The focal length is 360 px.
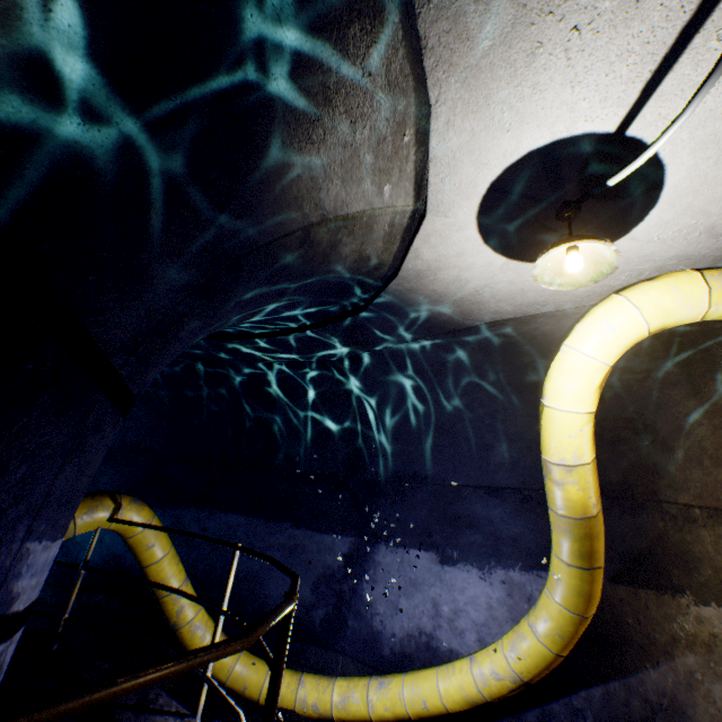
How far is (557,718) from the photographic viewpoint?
146 inches

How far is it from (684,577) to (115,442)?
30.5 feet

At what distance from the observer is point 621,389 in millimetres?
4043

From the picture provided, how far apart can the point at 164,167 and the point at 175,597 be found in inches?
198

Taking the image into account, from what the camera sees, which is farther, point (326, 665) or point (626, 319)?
point (326, 665)

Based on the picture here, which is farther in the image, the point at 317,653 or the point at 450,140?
the point at 317,653

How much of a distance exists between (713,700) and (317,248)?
18.3 ft

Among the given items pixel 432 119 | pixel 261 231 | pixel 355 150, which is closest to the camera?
pixel 432 119

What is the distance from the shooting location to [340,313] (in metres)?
4.39

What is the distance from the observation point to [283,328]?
4996mm

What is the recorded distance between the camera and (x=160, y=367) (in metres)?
2.68

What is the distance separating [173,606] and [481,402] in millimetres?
4756

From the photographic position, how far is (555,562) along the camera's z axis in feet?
11.1

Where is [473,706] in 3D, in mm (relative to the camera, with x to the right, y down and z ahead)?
(1204, 3708, 3871)

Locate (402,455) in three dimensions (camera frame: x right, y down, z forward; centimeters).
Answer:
(67, 153, 586)

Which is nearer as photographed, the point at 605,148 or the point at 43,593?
the point at 605,148

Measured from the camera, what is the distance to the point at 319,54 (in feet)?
5.93

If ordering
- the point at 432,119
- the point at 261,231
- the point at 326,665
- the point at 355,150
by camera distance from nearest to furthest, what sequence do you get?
the point at 432,119 < the point at 355,150 < the point at 261,231 < the point at 326,665

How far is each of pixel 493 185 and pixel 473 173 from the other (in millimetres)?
174

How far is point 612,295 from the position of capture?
300 cm

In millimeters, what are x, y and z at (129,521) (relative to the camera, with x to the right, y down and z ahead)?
(-2594, 1799, 4039)

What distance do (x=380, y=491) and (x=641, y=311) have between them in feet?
14.9

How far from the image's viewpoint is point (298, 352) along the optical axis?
543 centimetres
